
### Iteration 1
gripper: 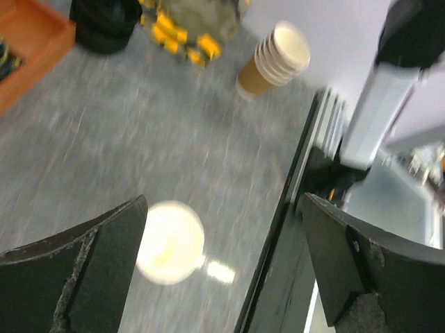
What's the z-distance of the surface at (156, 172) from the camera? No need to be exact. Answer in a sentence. By my estimate, the surface at (156, 172) is 44 cm from the camera.

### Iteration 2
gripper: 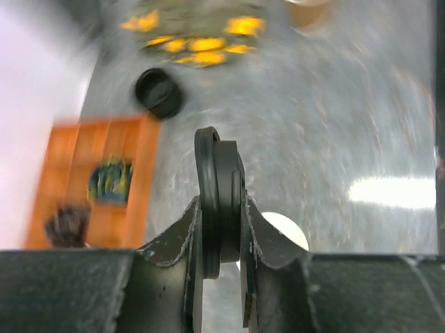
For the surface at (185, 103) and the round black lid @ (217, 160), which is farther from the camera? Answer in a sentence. Of the surface at (185, 103) and the round black lid @ (217, 160), the camera is farther from the surface at (185, 103).
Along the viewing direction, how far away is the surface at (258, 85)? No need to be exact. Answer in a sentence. By my estimate, the surface at (258, 85) is 49 cm from the camera.
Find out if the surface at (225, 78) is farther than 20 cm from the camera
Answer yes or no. Yes
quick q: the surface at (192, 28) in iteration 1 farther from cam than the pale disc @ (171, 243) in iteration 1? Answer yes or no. Yes

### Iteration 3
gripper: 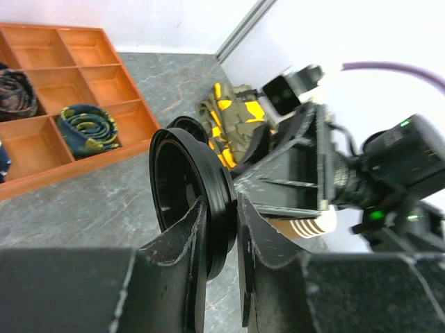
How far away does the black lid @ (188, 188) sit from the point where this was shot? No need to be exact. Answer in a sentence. The estimated depth of the black lid @ (188, 188) from the camera is 18 cm.

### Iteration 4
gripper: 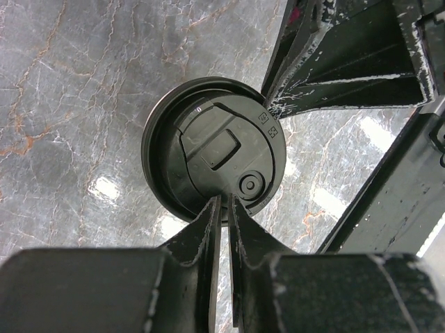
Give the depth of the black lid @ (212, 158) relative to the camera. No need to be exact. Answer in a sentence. In camera coordinates, the black lid @ (212, 158) has a depth of 15 cm.
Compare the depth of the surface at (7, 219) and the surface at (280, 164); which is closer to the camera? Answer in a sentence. Of the two, the surface at (7, 219) and the surface at (280, 164), the one nearest the camera is the surface at (280, 164).
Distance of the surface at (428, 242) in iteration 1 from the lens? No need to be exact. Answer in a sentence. The surface at (428, 242) in iteration 1 has a depth from the camera of 82 cm.
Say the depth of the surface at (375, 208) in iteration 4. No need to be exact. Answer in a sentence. The estimated depth of the surface at (375, 208) in iteration 4 from the camera is 33 cm.
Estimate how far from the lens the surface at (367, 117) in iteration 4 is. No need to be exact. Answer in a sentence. The surface at (367, 117) in iteration 4 sits 31 cm from the camera.
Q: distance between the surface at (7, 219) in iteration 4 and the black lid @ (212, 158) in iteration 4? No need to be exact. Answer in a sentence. Going straight from the surface at (7, 219) in iteration 4 to the black lid @ (212, 158) in iteration 4 covers 19 cm.
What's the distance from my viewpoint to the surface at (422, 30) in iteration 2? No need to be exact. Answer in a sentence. Relative to the camera, the surface at (422, 30) in iteration 2 sits at a depth of 41 cm.
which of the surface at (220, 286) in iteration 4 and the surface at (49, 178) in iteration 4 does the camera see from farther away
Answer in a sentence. Between the surface at (220, 286) in iteration 4 and the surface at (49, 178) in iteration 4, the more distant from the lens is the surface at (220, 286) in iteration 4.
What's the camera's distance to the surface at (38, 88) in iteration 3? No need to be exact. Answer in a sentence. In camera coordinates, the surface at (38, 88) in iteration 3 has a depth of 46 cm.
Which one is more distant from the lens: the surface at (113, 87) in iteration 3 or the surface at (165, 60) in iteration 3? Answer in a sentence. For the surface at (113, 87) in iteration 3 versus the surface at (165, 60) in iteration 3, the deeper object is the surface at (165, 60) in iteration 3.
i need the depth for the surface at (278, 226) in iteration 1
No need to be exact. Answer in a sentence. Measured from the camera, the surface at (278, 226) in iteration 1 is 55 cm away.
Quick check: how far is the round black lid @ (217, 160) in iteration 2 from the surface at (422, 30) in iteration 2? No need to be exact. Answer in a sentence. Between the round black lid @ (217, 160) in iteration 2 and the surface at (422, 30) in iteration 2, the distance is 46 cm.
